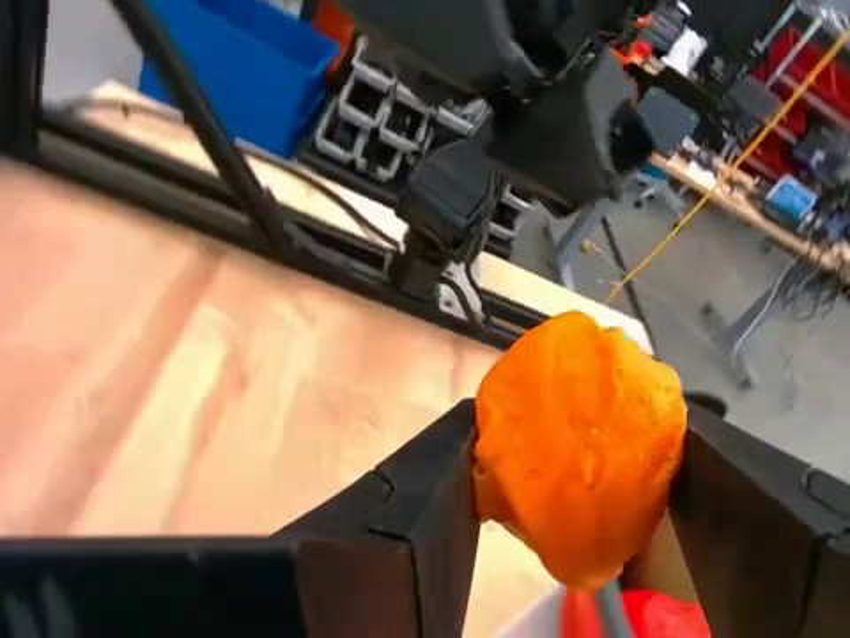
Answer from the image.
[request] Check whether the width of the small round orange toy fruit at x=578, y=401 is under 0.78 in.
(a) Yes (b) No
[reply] b
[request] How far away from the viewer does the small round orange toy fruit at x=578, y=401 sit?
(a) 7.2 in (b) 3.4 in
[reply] b
